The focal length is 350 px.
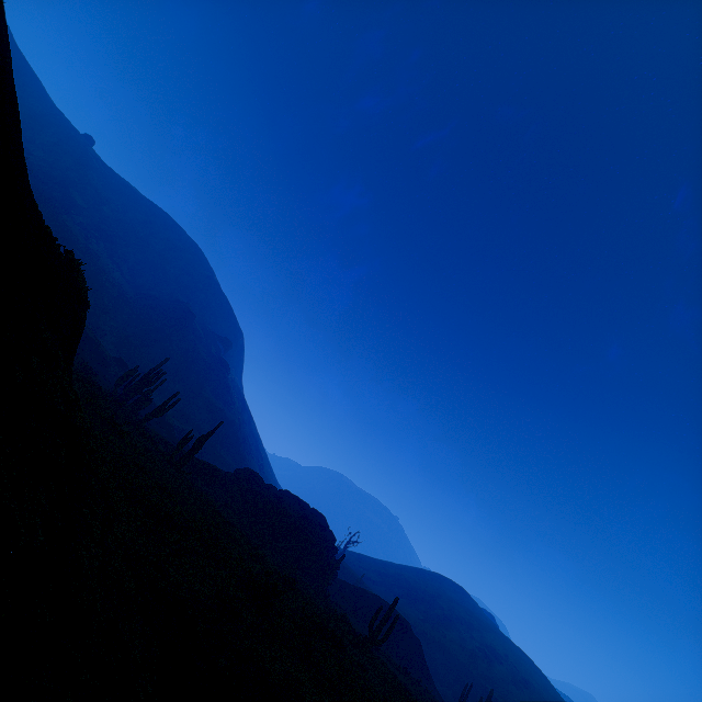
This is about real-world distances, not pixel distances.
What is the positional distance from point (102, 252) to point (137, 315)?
1663 centimetres

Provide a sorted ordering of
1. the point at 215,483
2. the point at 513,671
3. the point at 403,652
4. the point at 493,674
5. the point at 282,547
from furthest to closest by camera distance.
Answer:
the point at 513,671 → the point at 493,674 → the point at 403,652 → the point at 215,483 → the point at 282,547

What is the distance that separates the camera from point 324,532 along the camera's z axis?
109ft

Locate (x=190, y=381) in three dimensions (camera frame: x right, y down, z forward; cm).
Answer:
(-3059, 574, 6681)

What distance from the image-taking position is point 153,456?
58.0ft

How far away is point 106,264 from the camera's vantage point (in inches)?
2702

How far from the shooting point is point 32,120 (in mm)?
77562

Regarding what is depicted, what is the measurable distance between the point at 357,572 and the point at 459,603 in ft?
81.5

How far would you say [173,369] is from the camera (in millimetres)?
64688

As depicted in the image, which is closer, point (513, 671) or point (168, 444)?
point (168, 444)

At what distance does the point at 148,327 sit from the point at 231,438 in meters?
26.3

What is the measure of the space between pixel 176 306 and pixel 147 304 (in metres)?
7.56

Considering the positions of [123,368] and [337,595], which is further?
[123,368]

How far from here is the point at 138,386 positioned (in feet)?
99.7

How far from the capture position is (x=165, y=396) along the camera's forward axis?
195ft

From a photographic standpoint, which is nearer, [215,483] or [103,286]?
[215,483]

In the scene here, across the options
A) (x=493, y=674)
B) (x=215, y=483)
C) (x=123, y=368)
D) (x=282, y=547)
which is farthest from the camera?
(x=493, y=674)

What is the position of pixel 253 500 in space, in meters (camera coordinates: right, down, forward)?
(-8.88, 13.69, 32.09)

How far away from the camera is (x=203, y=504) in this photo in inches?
700

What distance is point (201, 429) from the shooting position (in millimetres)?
60594

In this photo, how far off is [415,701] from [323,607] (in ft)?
23.0

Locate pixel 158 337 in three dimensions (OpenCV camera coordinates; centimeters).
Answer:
(-3640, -259, 6638)

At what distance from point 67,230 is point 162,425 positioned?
43.7 meters
